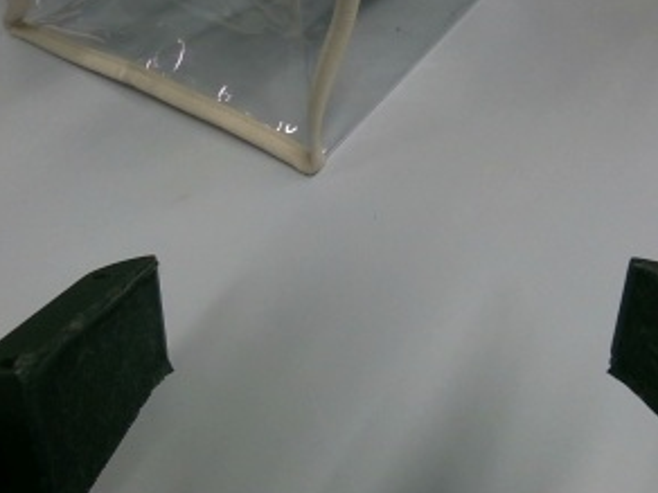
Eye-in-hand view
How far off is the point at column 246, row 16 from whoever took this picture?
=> approx. 29.0 cm
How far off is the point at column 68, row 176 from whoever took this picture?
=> approx. 21.6 cm
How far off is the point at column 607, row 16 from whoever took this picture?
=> approx. 29.5 cm
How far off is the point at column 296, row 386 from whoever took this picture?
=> approx. 16.2 cm
